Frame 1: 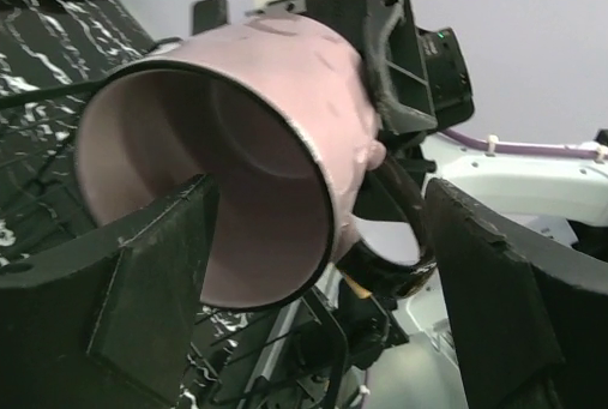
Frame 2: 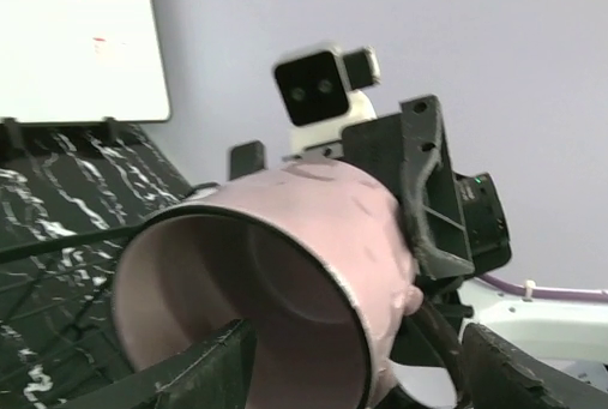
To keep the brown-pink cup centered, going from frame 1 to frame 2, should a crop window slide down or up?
Down.
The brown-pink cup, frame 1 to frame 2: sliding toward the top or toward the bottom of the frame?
Toward the bottom.
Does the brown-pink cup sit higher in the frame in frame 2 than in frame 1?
No.
